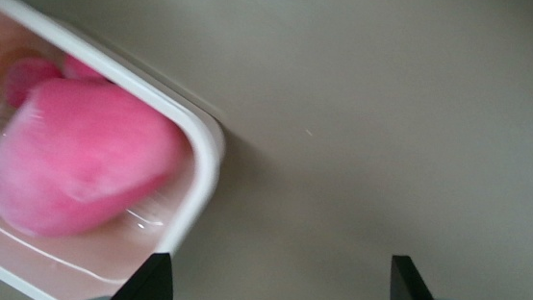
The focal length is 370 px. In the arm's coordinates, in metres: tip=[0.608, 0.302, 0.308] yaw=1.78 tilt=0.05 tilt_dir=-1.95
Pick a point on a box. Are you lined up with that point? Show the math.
Box: pixel (61, 271)
Spot straight below the gripper: (310, 155)
Offset right in the picture ≈ -0.271 m
Offset up in the picture ≈ -0.111 m
Picture right, in the arm's axes = (cos(yaw), sin(yaw)) = (cos(1.78), sin(1.78)) = (-0.208, 0.978)
Picture up, in the arm's axes = (-sin(yaw), cos(yaw)) = (-0.978, -0.208)
Move = offset right × picture right + offset up × picture up = -0.271 × (-0.208, 0.978) + (-0.111) × (-0.978, -0.208) = (0.165, -0.242) m
Target = tip + move = (0.608, 0.302) + (0.165, -0.242) = (0.773, 0.060) m
Distance to move = √(0.165² + (-0.242)²) = 0.293 m
Lined up (within 0.02 m)? 0.293 ≥ 0.02, so no
